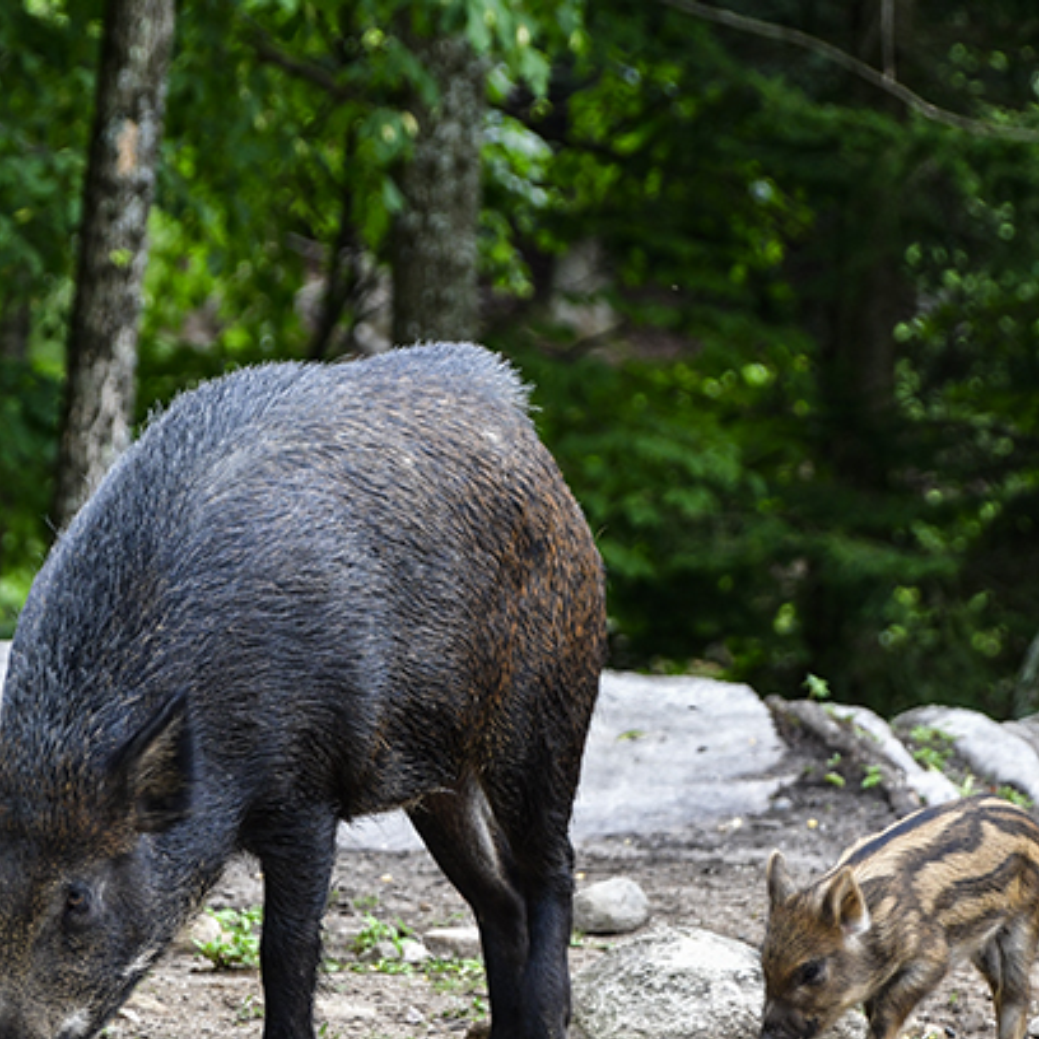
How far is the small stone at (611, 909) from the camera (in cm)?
1382.8
